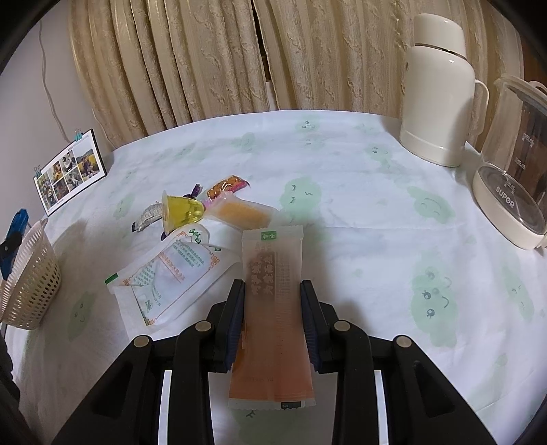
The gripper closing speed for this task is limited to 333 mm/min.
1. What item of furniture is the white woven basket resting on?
The table
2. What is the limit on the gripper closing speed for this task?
The gripper closing speed is limited to 333 mm/min.
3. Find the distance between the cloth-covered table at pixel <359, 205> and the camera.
approx. 197 millimeters
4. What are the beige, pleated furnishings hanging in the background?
Curtains
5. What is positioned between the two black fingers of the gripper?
A long orange packet
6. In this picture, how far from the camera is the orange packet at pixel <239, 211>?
approx. 196 millimeters
